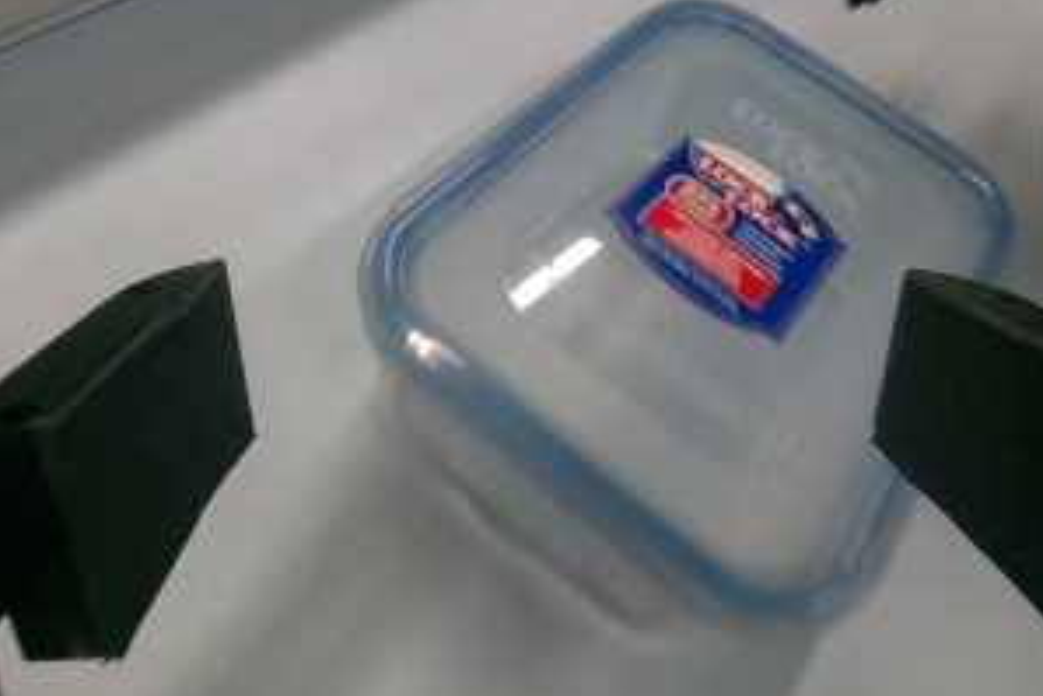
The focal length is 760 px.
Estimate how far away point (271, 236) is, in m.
0.179
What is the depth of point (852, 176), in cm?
15.5
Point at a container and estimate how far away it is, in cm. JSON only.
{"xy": [680, 299], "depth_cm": 12.8}
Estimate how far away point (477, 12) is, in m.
0.239
